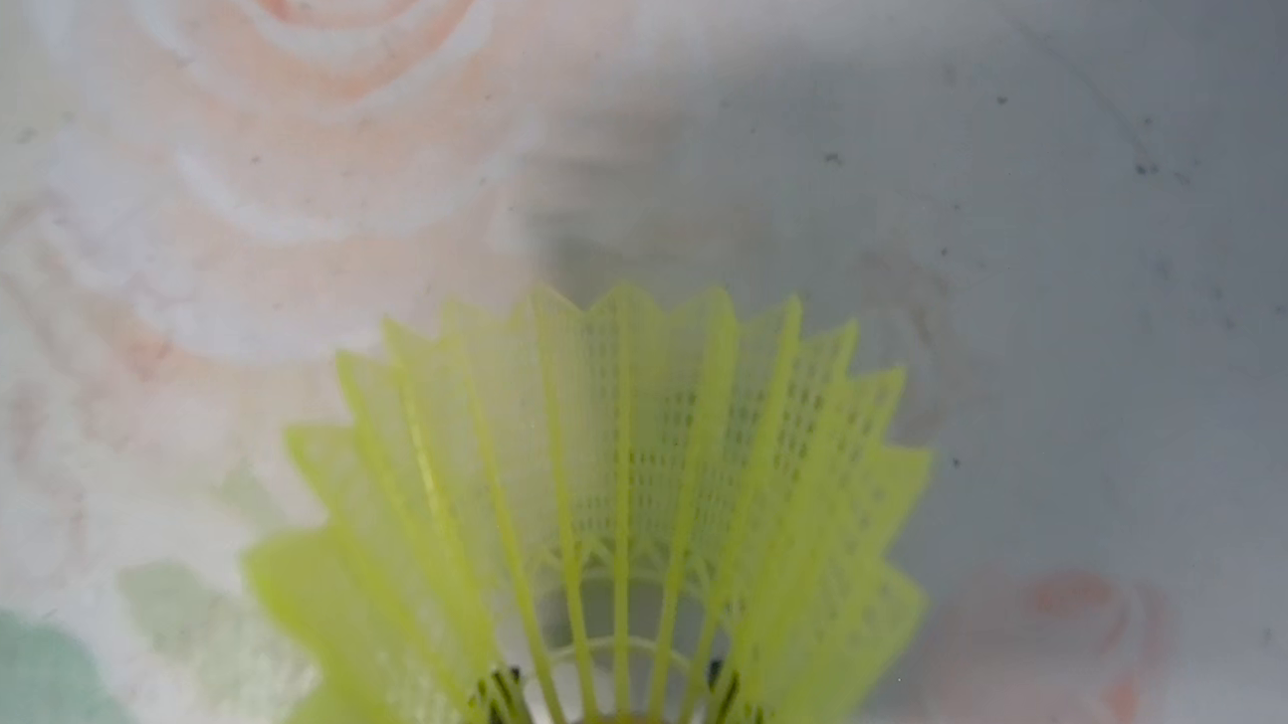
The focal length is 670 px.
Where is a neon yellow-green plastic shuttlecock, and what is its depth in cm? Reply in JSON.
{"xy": [673, 639], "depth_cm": 10.2}
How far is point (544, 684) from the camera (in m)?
0.100
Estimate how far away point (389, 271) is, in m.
0.102
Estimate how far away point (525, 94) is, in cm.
9.9
